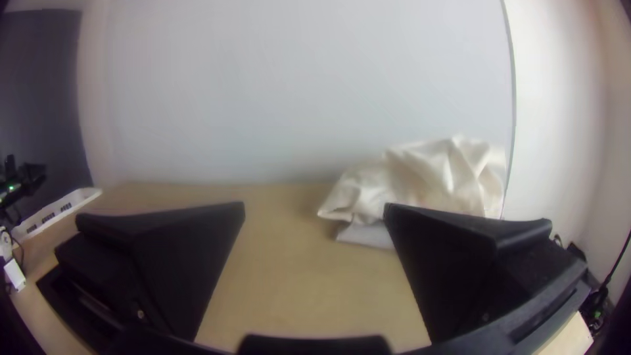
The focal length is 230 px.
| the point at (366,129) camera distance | 653 mm. |
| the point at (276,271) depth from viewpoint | 281 mm. |
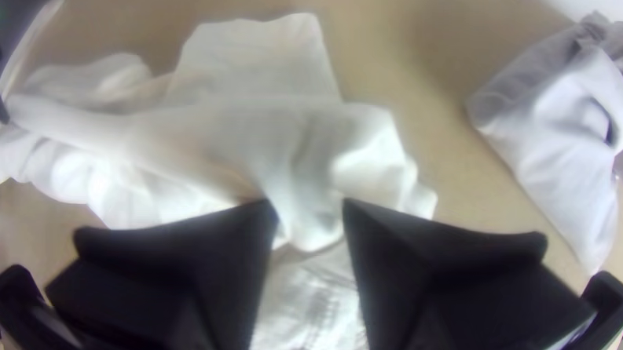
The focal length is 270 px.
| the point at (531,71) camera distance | 154 mm. |
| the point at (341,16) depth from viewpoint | 206 mm. |
